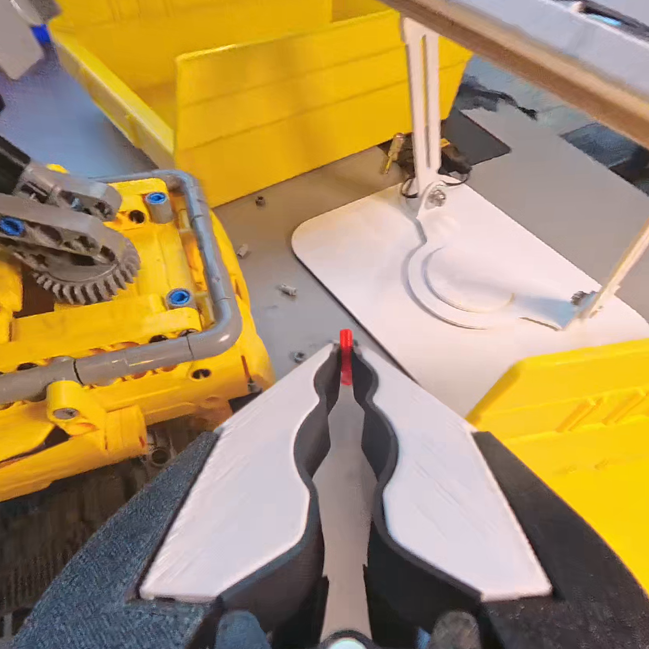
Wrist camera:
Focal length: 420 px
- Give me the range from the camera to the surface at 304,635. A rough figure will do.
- Roughly 6 inches.
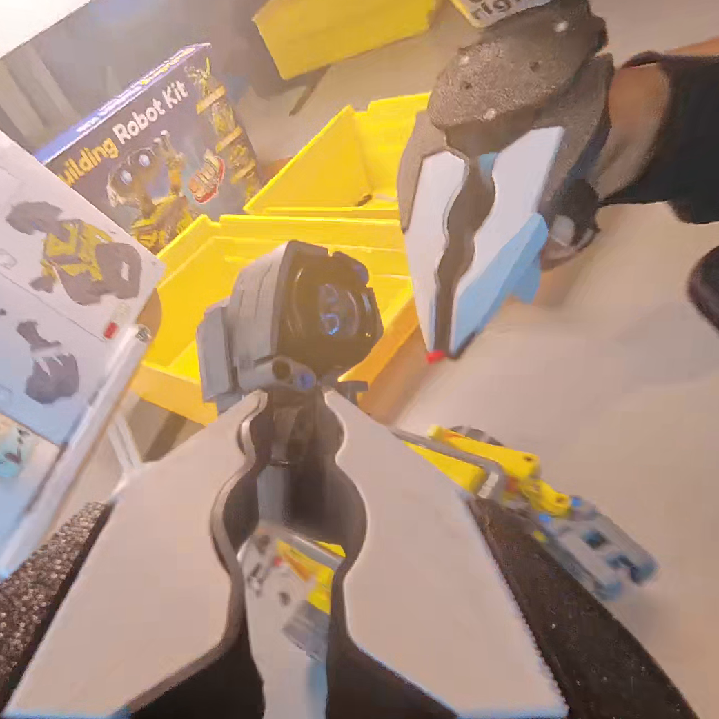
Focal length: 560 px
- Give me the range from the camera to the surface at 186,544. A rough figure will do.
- Roughly 3 inches.
